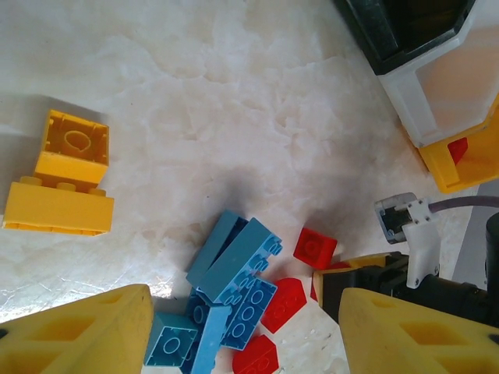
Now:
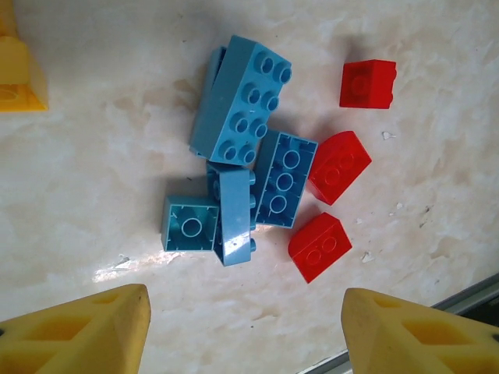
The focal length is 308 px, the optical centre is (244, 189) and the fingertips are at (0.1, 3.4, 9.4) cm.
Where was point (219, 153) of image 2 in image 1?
[220, 297]
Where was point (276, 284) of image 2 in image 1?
out of view
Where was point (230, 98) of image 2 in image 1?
[241, 262]
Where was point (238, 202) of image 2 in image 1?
[215, 330]
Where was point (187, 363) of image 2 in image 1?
out of view
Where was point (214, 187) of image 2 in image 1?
[194, 310]
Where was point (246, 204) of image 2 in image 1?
[220, 332]
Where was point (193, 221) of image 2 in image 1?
[175, 340]
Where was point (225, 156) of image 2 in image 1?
[226, 302]
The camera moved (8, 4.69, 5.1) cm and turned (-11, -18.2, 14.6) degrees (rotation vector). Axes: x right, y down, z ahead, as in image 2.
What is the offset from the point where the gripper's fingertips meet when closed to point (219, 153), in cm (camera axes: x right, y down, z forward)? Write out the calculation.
In image 1: (220, 297)
Lens distortion: small
Corrected for the turn = (220, 297) rotated by (11, 18.2, -14.6) degrees = (338, 227)
Shift in x = 338 - 219 = 119 px
Pixels from centre = 338 - 244 = 94 px
Depth = (focal length * move right - pixels from centre * move ahead) / shift = (308 * 8 - 94 * 5.1) / 119 = (2464 - 479.4) / 119 = 1984.6 / 119 = 16.7 cm
Right of the camera = (x - centre x) * depth / focal length = (219 - 244) * 16.7 / 308 = -1.4 cm
Down from the camera = (y - centre y) * depth / focal length = (153 - 189) * 16.7 / 308 = -2.0 cm
From the fingertips = (right, down, depth) - fingertips = (-1.4, -2.0, 16.7) - (0.1, 3.4, 9.4) = (-1.5, -5.4, 7.3) cm
Between the fingers? no
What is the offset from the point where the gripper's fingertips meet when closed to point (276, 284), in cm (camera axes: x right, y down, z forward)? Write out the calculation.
In image 1: out of view, so can't triangulate
Depth ~ 26.0 cm
Right of the camera = (x - centre x) * depth / focal length = (276 - 244) * 26.0 / 308 = 2.7 cm
Down from the camera = (y - centre y) * depth / focal length = (284 - 189) * 26.0 / 308 = 8.0 cm
From the fingertips = (right, down, depth) - fingertips = (2.7, 8.0, 26.0) - (0.1, 3.4, 9.4) = (2.6, 4.6, 16.6) cm
Between the fingers? no
